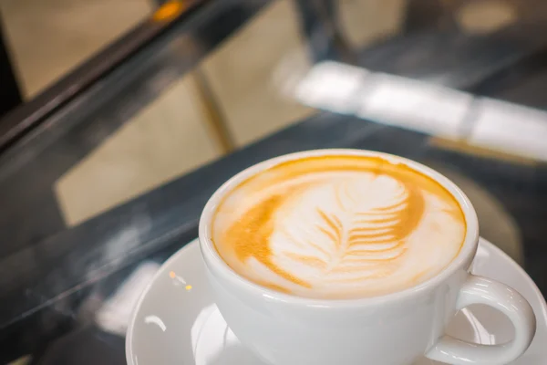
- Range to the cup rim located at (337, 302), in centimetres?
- approx. 26.5cm
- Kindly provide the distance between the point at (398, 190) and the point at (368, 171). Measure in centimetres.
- approx. 1.8cm
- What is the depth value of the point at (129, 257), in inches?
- approx. 14.5in
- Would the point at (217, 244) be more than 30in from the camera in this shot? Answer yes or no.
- no
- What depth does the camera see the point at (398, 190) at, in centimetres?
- approx. 31.9cm
